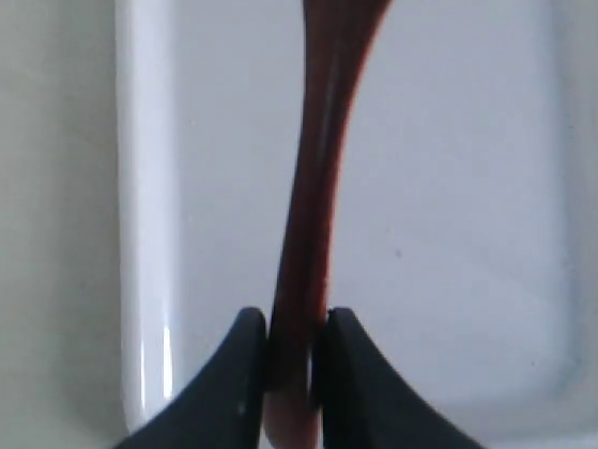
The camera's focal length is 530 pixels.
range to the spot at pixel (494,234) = 21 cm
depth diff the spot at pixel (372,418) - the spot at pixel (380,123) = -13 cm
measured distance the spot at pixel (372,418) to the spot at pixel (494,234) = 15 cm
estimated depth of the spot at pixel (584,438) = 21 cm
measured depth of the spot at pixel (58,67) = 19 cm
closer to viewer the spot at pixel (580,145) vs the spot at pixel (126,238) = the spot at pixel (126,238)
